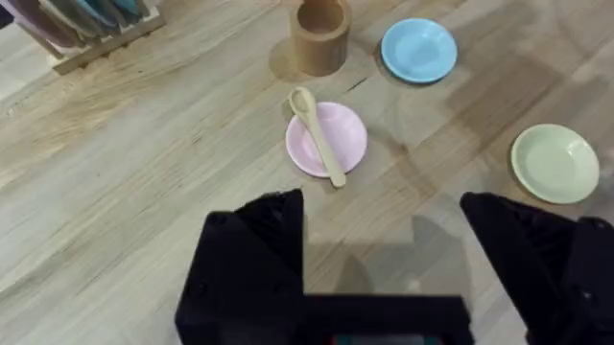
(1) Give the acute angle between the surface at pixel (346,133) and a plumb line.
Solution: Around 77 degrees.
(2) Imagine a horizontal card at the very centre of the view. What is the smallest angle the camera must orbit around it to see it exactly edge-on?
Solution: Around 72 degrees.
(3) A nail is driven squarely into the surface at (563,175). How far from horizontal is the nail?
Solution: Around 87 degrees.
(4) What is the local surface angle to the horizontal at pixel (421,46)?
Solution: Around 1 degree.
